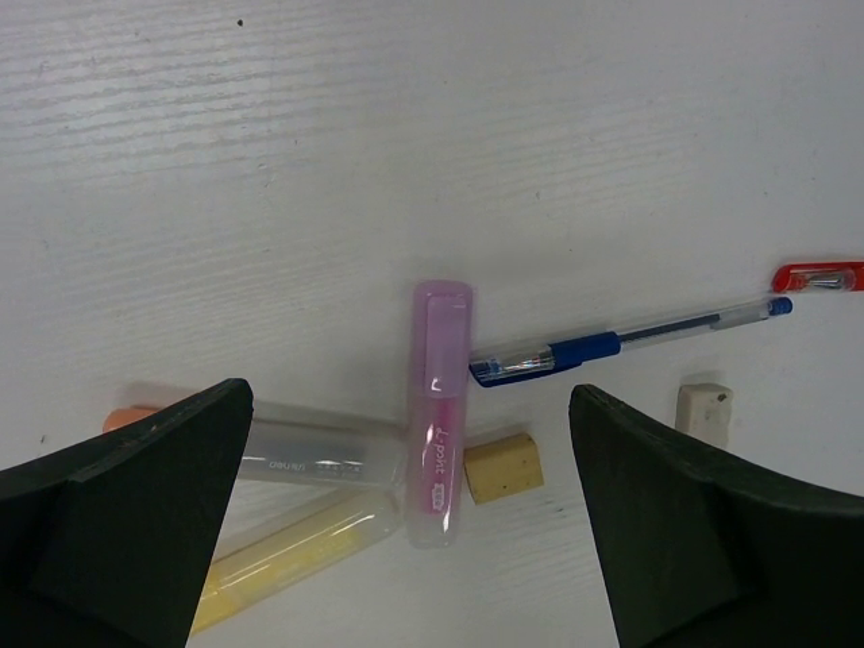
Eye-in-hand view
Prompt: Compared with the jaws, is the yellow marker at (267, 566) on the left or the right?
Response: Left

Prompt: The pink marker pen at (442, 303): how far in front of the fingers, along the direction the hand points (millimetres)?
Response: About 63 mm

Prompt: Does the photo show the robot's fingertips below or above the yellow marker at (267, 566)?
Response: Above

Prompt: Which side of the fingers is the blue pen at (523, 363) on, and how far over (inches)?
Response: Right by 2 in

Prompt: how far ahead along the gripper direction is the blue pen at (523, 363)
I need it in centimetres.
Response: About 5 cm

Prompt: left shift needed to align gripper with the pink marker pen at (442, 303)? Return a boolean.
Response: False

